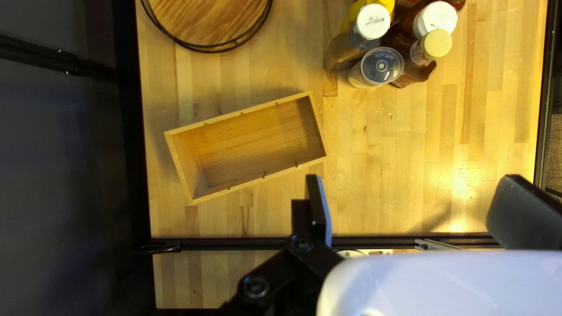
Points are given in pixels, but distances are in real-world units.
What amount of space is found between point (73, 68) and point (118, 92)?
0.511 ft

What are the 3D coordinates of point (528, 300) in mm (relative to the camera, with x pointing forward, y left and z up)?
(67, -54, -30)

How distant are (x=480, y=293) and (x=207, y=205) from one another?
0.594 m

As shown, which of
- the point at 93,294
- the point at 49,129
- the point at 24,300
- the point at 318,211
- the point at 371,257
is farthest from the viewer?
the point at 93,294

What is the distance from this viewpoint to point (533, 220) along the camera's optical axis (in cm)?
12.4

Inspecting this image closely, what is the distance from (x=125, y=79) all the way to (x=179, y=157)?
0.439 meters

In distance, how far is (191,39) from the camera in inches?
22.17

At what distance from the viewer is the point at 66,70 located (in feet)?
2.011

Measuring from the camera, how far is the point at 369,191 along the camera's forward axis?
614 mm

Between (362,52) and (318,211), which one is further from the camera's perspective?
(362,52)

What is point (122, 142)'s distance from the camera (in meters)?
0.790

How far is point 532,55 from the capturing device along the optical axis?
1.883ft

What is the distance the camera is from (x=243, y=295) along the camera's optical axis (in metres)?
0.092

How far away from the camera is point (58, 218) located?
0.579 m

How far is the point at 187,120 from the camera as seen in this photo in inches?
23.91

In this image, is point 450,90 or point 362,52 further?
point 450,90

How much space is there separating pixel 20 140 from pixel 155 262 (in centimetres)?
32.8

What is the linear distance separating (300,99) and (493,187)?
41.9cm

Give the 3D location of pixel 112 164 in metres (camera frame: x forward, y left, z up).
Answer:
(0.743, 0.403, -0.002)

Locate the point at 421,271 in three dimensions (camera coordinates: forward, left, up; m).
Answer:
(0.075, -0.035, -0.026)

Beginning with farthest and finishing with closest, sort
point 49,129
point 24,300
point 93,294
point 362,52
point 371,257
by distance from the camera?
1. point 93,294
2. point 49,129
3. point 24,300
4. point 362,52
5. point 371,257

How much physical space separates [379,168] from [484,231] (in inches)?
9.82

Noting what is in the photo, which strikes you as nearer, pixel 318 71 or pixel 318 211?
pixel 318 211
